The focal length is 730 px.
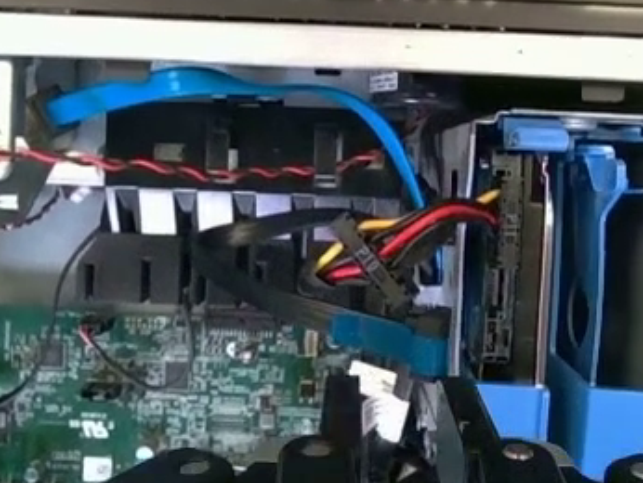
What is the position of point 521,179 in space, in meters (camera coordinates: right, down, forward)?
(0.056, -0.017, 0.202)

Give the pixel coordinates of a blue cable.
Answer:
[181,84]

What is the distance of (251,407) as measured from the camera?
35.2 centimetres

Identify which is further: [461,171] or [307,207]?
[307,207]

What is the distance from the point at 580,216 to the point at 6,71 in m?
0.177

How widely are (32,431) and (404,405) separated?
186 millimetres

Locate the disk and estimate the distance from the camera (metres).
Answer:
(500,257), 0.196 metres

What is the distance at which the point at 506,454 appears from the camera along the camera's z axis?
0.365 feet

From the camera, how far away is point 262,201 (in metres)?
0.259

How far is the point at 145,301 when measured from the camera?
27.3 cm

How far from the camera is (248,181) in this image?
9.99 inches

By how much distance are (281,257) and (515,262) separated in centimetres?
9.2

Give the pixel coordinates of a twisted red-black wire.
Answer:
(158,171)

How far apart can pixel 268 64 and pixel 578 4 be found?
80mm

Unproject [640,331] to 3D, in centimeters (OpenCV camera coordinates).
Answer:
(10.5, 3.0, 23.8)

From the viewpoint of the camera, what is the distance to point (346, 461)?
10.7 cm

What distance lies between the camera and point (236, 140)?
0.829 ft

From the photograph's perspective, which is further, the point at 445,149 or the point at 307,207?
the point at 307,207

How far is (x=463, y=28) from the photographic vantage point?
0.604ft

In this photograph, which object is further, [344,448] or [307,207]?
[307,207]
